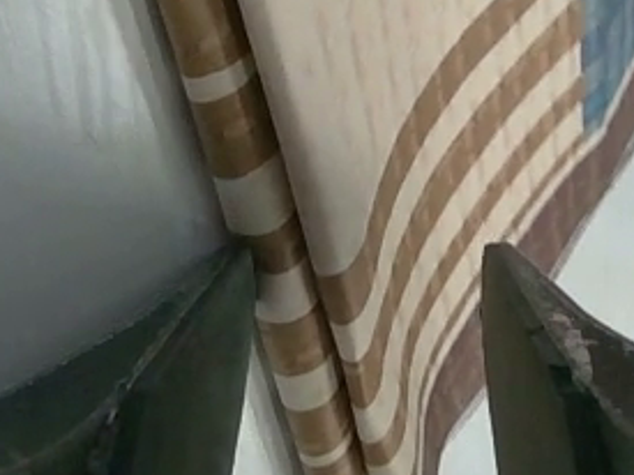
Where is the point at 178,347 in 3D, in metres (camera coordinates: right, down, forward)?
(-0.015, 0.012, 0.102)

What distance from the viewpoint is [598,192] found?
0.31m

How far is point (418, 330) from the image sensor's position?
0.21 meters

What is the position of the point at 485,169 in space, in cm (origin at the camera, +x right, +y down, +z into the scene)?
(4.2, -1.7, 22.1)

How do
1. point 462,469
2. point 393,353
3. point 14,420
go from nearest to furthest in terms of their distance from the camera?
point 14,420 → point 393,353 → point 462,469

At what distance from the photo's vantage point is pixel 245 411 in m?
0.17

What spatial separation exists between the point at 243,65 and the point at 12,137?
0.04 m

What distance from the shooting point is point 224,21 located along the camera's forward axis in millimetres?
124

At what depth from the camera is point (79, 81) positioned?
0.11m

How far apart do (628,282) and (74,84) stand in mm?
331

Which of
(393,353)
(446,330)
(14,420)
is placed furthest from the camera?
(446,330)

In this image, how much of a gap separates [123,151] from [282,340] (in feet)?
0.19

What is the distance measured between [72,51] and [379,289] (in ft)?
0.30

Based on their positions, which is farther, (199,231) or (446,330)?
(446,330)

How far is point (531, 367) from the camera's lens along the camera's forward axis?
9.9 cm

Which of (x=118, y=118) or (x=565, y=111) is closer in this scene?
(x=118, y=118)

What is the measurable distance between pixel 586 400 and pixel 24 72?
0.07m

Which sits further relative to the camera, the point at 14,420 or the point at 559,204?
the point at 559,204

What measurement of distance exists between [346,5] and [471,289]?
4.31 inches

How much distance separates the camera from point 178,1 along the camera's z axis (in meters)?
0.12

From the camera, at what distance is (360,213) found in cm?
16.7

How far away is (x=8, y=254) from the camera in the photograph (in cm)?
11.2

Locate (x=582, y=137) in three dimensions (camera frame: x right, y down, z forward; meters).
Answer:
(0.083, -0.031, 0.275)
